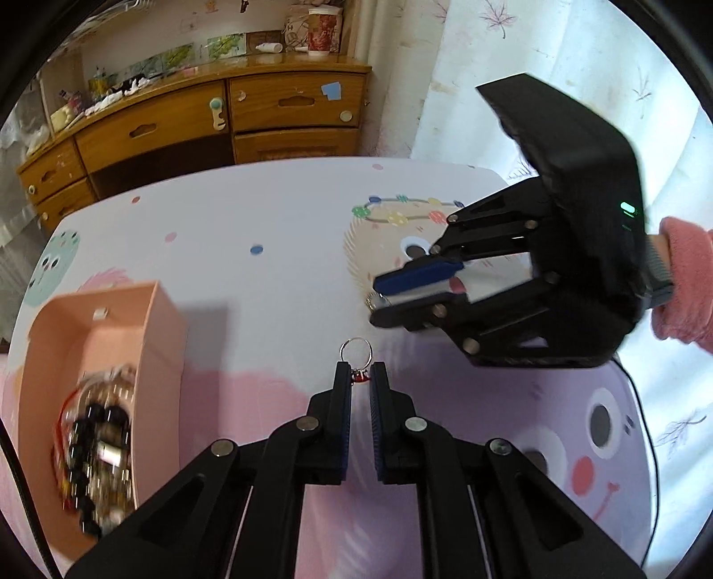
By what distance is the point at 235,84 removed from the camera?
0.437m

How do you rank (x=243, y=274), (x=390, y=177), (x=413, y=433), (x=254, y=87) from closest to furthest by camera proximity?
(x=413, y=433), (x=243, y=274), (x=390, y=177), (x=254, y=87)

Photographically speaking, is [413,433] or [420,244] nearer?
[413,433]

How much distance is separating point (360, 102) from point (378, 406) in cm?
71.2

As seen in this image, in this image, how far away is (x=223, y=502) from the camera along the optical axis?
4.8 centimetres

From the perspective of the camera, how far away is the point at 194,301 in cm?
17.0

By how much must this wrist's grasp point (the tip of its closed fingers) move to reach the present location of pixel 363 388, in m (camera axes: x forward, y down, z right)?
(0.024, 0.015, 0.005)

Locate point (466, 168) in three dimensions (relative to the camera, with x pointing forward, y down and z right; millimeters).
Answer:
(330, -188, 157)

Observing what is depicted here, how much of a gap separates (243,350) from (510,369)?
0.594 feet

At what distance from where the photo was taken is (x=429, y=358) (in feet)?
0.553

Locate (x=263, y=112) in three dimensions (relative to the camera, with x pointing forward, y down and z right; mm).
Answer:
(522, -463, -223)

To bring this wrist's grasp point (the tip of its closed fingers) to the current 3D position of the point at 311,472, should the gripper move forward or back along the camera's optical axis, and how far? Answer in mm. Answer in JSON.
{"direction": "back", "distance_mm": 65}

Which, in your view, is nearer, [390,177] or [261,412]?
[261,412]

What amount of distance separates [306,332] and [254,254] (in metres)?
0.079

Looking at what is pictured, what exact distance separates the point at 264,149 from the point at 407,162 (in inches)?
19.15

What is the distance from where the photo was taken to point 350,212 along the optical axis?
23.7 centimetres

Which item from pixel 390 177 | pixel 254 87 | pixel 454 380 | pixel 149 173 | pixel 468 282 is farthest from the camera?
pixel 149 173

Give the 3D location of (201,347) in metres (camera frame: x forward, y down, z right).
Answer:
(0.153, 0.029, -0.098)

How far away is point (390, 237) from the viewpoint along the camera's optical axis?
226 mm

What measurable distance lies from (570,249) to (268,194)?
0.804 feet

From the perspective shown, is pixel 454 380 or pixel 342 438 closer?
pixel 342 438

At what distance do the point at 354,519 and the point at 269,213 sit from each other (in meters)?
0.237

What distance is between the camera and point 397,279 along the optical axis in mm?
177

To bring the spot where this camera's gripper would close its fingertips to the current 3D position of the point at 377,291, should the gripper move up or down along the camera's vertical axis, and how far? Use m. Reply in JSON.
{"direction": "up", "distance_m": 0.042}

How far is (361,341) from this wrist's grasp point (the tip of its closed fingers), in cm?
4.1

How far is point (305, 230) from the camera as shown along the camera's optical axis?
21.8 cm

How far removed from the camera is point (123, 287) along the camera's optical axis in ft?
0.377
